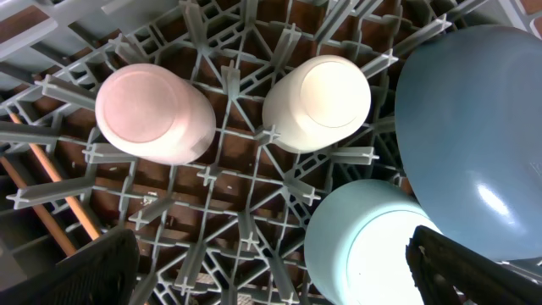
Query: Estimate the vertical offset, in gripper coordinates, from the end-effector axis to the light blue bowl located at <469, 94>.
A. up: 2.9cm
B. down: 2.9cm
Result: A
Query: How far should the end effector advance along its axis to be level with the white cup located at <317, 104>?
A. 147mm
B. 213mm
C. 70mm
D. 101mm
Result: D
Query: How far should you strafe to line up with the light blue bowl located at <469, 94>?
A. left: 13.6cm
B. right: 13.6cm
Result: B
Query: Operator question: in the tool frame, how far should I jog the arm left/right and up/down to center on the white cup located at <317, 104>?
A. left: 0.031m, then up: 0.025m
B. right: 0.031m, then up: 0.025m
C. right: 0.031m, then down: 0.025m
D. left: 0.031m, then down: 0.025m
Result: B
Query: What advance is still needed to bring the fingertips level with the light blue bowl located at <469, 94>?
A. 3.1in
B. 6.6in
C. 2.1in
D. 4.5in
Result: D
